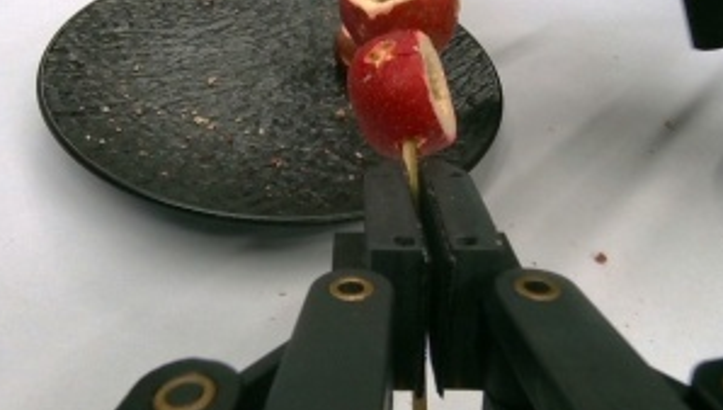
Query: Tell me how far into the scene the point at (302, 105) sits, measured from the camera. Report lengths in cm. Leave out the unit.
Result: 24.3
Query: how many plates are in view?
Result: one
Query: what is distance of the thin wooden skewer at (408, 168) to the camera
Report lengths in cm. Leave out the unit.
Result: 10.3
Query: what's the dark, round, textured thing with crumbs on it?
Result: a plate
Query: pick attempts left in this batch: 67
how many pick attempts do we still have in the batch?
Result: There are 67 pick attempts left in the batch.
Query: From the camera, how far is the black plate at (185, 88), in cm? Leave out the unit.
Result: 23.7
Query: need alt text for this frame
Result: A black gripper holds a stick with a piece of red-skinned food on it, over a dark plate on a white surface.
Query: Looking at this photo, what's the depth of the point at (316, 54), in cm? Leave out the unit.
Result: 27.3
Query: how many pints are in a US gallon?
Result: 8 pints
